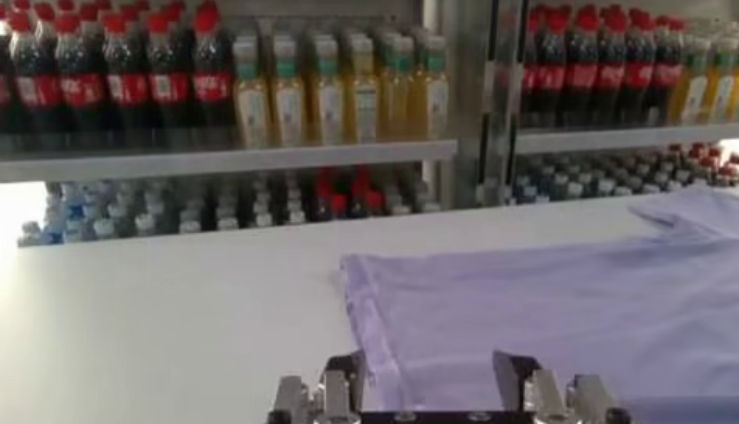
Say the depth of the shirt at pixel (649, 305). Round it.
about 15 inches
What's the depth to the surface at (106, 20)? Round it.
about 36 inches
At what distance from the camera does the surface at (736, 252) appear? Round it.
about 18 inches
the surface at (398, 118) further than 85 inches from cam
(yes/no)
no
The surface at (482, 190) vs the surface at (438, 289): how much deeper into the scene is the first? Round it.
about 23 inches
Range to the surface at (261, 348)? Round it.
about 14 inches
Are the camera and the surface at (499, 117) separated by more than 60 inches? (yes/no)
no
